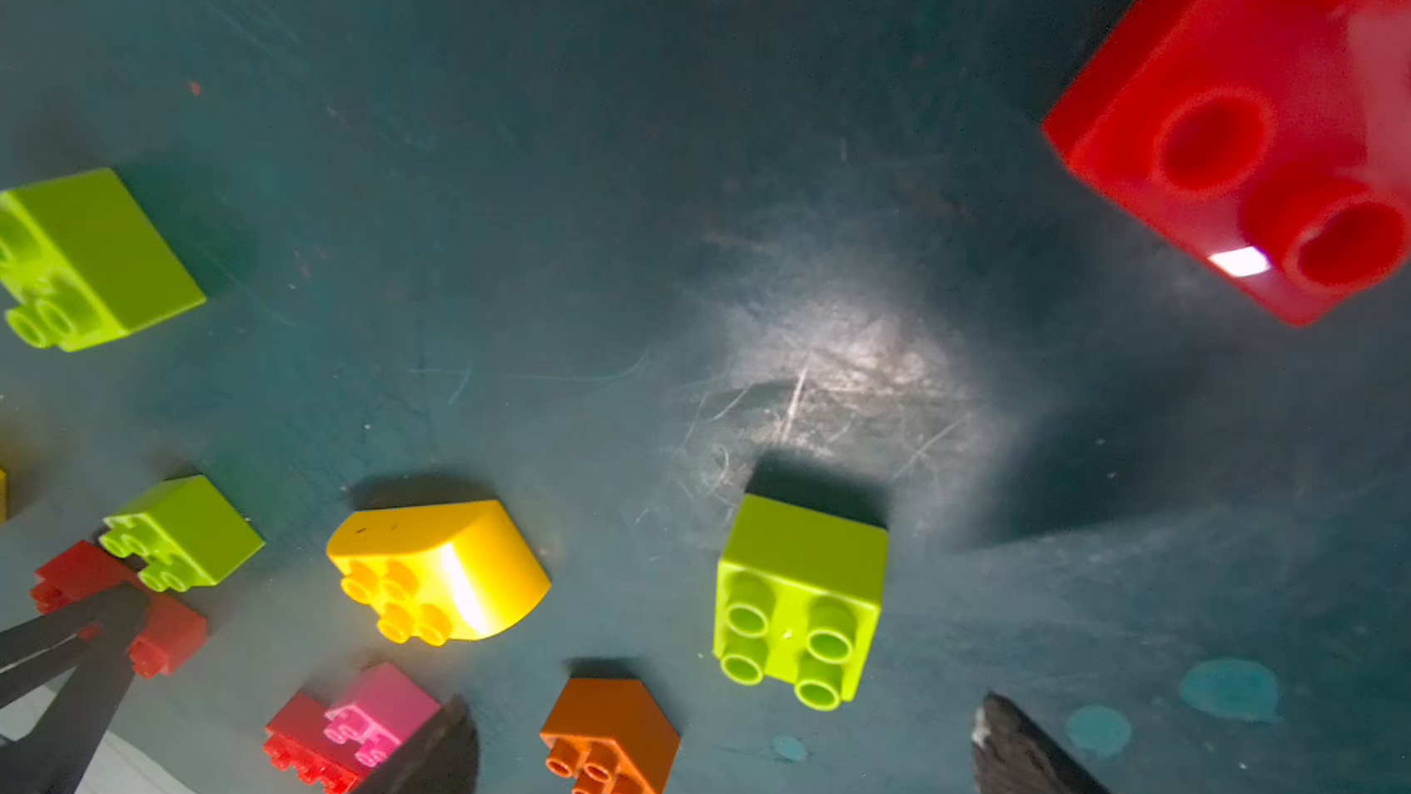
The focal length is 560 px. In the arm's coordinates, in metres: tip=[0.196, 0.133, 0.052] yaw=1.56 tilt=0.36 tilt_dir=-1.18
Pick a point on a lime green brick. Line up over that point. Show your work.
Lime green brick: at (800, 601)
Spot straight below the gripper: (747, 634)
Error right in the image ~ 0.009 m
Error up in the image ~ 0.008 m
Image right, in the arm's axes = (cos(yaw), sin(yaw)) = (cos(1.56), sin(1.56)) = (0.011, 1.000)
Image up, in the arm's axes = (-sin(yaw), cos(yaw)) = (-1.000, 0.011)
Move = error right * image right + error up * image up = 0.009 * (0.011, 1.000) + 0.008 * (-1.000, 0.011) = (-0.008, 0.009) m
Goal = tip + move = (0.196, 0.133) + (-0.008, 0.009) = (0.188, 0.142) m
Length of the move = sqrt((-0.008)**2 + 0.009**2) = 0.012 m
Lined up already (within 0.02 m)? 0.012 < 0.02, so yes
